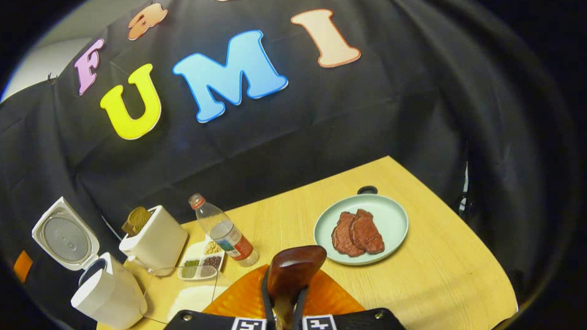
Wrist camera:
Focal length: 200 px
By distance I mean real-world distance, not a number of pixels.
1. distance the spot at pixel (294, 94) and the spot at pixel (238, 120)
21.2 cm.
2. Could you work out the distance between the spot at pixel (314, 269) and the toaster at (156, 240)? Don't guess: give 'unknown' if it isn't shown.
57.9 cm.
